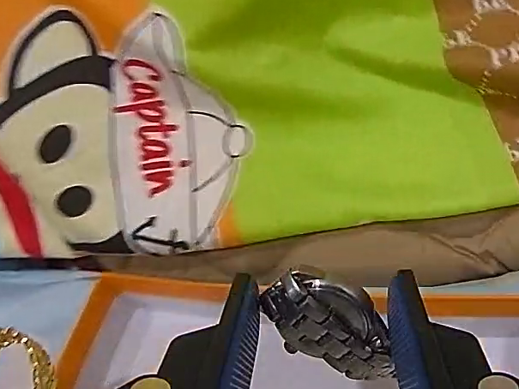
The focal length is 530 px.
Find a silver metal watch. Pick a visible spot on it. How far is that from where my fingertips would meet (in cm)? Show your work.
Where the fingertips would meet: at (329, 306), depth ~ 12.9 cm
Silver metal watch: at (334, 329), depth ~ 11.8 cm
Forward = object depth - fingertip depth = 11.8 - 12.9 = -1.1 cm
Right of the fingertips ~ 0.1 cm
Down from the fingertips ~ 0.2 cm
Distance = sqrt(forward**2 + right**2 + down**2) = sqrt((-1.1)**2 + 0.1**2 + 0.2**2) = 1.1 cm
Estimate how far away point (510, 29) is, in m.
0.241
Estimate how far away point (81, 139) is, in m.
0.297
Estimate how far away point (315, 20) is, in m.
0.273
